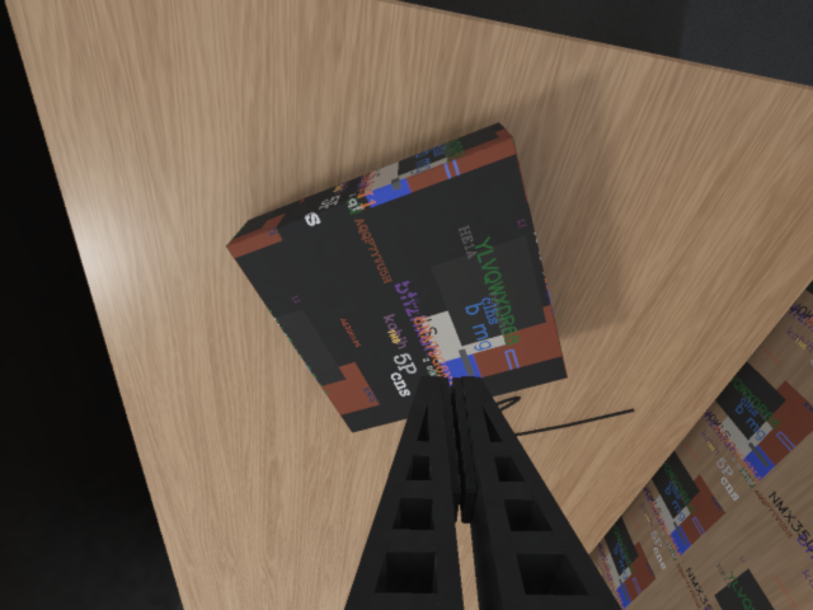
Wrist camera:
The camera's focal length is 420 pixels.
to reach the spot at (595, 285) do the jaws go right? Answer: Yes.
which way to nudge the arm for the spot at (610, 271), left or right
Use a full sentence. Answer: To line up with the spot at (610, 271), the gripper must shift right.
Measured only along the gripper's pointing direction, how far away from the fingertips is the box seen at (410, 278)? Use a full sentence. Answer: The gripper's remaining advance to be level with the box seen at (410, 278) is 0.176 metres.
Is the spot at (506, 193) to the gripper's left or to its right? Use a full sentence. Answer: To center on the spot at (506, 193), the arm must translate right.
What lateral correction lines the TCP up with the box seen at (410, 278)? Use a full sentence. Answer: The left-right offset of the box seen at (410, 278) with respect to the end effector is 0.009 metres to the left.
